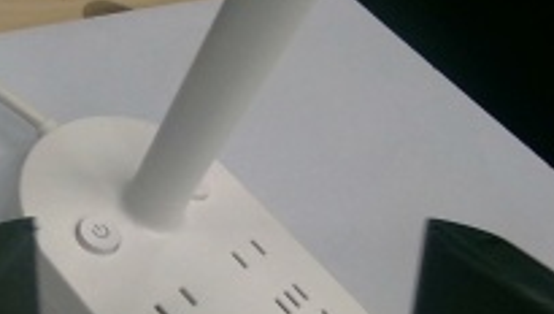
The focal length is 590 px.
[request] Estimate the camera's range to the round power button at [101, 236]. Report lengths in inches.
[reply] 7.6 in
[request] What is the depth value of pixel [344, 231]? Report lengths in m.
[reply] 0.323 m
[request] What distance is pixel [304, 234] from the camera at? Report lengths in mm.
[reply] 305 mm
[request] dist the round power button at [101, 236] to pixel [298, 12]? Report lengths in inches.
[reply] 3.8 in
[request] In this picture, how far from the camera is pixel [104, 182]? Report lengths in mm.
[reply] 215 mm
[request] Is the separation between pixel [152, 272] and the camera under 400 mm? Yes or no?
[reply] yes
